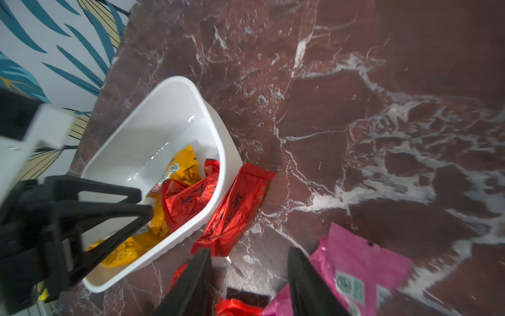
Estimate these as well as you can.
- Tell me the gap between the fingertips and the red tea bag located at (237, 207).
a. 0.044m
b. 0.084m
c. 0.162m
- b
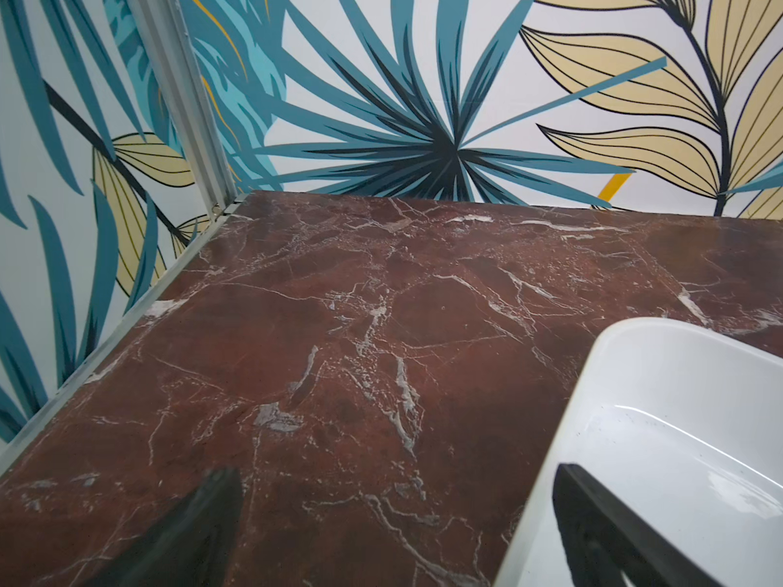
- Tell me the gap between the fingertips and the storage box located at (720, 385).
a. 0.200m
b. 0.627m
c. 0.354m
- a
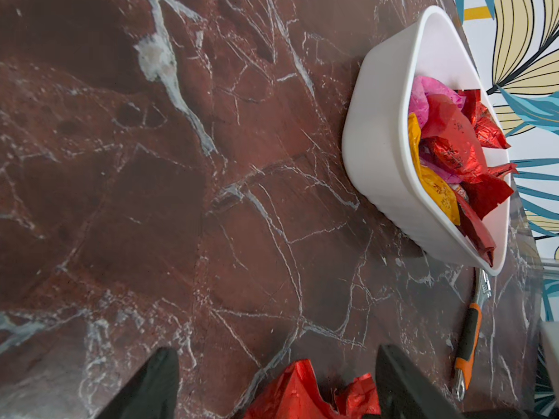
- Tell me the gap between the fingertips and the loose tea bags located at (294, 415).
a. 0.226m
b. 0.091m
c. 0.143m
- b
